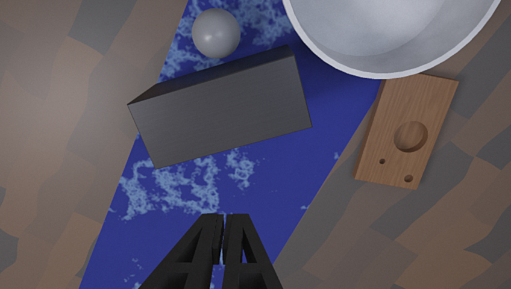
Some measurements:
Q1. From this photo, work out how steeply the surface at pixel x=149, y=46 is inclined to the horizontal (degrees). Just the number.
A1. 0

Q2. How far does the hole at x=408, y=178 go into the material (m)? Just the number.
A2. 0.006

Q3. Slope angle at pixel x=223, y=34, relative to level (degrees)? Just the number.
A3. 24

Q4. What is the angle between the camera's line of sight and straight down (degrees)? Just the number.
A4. 21

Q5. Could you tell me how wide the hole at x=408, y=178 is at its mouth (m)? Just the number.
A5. 0.009

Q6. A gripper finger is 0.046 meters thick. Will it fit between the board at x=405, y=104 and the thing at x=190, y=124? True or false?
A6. True.

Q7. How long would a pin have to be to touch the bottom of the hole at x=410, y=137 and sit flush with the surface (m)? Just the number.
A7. 0.010

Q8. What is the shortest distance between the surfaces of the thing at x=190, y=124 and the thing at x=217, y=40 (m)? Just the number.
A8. 0.007

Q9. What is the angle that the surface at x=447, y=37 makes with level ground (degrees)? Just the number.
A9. 87

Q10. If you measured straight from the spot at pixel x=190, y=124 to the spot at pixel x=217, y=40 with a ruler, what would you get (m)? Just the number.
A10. 0.077

